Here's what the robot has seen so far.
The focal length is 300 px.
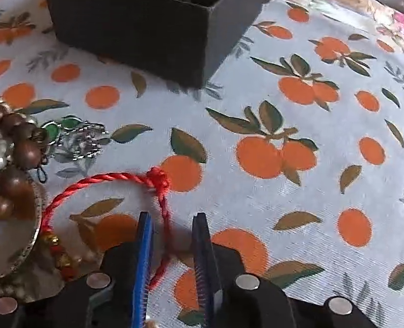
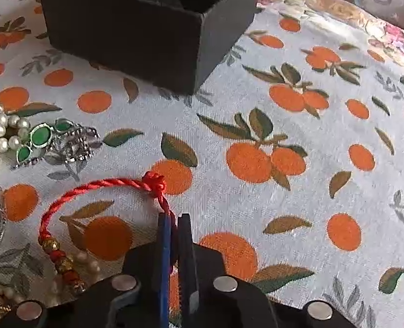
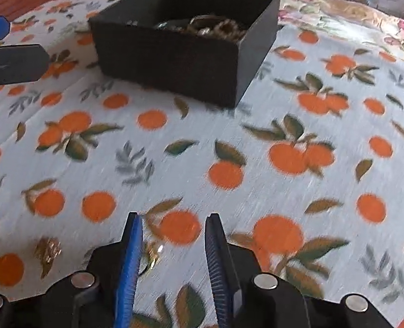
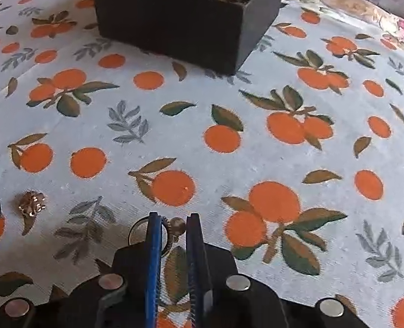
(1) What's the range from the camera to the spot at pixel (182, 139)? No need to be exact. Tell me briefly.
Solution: 172 millimeters.
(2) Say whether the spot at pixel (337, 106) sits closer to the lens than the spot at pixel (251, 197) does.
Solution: No
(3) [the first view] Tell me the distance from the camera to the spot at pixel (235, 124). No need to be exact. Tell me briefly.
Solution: Its depth is about 168 millimeters.
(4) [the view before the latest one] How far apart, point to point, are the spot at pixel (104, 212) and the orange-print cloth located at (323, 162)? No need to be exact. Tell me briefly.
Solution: About 139 millimeters apart.
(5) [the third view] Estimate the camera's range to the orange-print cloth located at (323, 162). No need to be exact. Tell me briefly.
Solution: Its depth is about 186 millimeters.
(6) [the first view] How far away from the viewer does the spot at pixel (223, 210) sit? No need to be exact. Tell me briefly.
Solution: Roughly 138 millimeters from the viewpoint.
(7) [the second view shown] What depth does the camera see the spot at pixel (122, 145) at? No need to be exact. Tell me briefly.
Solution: 156 millimeters, roughly.
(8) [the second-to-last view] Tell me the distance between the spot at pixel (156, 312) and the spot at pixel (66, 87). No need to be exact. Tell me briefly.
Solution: It comes to 205 millimeters.
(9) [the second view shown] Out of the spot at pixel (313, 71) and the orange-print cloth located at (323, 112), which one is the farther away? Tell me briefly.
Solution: The spot at pixel (313, 71) is further.
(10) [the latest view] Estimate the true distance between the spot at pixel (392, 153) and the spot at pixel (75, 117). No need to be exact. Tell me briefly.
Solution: Close to 212 millimeters.
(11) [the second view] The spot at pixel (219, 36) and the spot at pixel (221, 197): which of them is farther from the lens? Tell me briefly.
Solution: My answer is the spot at pixel (219, 36).
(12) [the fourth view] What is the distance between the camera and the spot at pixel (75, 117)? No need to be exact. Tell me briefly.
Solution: 177 millimeters or so.
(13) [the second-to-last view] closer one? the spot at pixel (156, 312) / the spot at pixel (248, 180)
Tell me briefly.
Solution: The spot at pixel (156, 312), it seems.
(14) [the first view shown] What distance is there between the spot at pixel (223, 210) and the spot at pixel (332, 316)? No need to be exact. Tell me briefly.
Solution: 78 millimeters or so.
